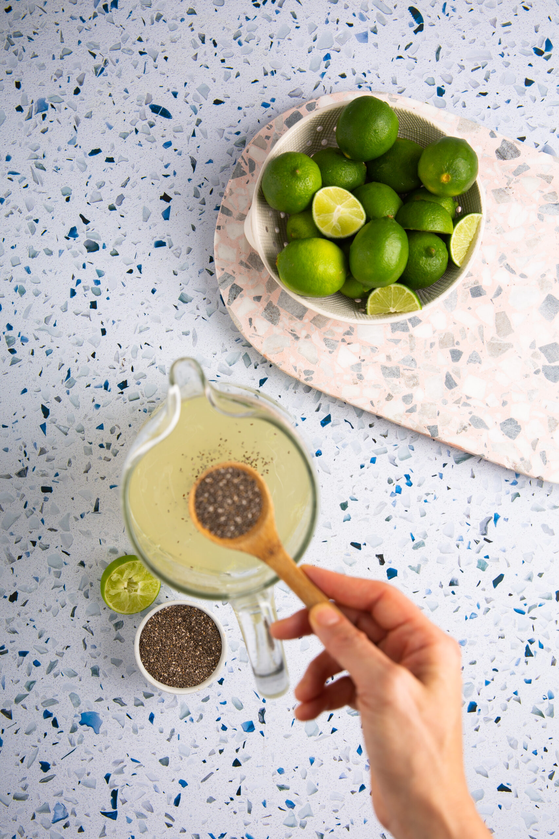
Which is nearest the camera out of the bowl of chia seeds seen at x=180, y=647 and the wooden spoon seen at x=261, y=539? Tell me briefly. The wooden spoon is closer to the camera.
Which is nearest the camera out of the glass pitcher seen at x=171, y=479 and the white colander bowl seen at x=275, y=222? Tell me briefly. The glass pitcher is closer to the camera.
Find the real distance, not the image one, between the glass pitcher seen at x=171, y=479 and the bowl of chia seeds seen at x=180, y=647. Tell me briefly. My estimate is 6.9 inches.
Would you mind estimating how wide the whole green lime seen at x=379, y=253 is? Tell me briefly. Best guess: 2.1 inches.
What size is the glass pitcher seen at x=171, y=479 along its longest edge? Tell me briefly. 9.3 inches end to end.
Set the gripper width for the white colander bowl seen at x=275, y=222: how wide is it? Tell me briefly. Best guess: 7.3 inches.
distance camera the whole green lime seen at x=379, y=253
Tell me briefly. Approximately 20.9 inches.
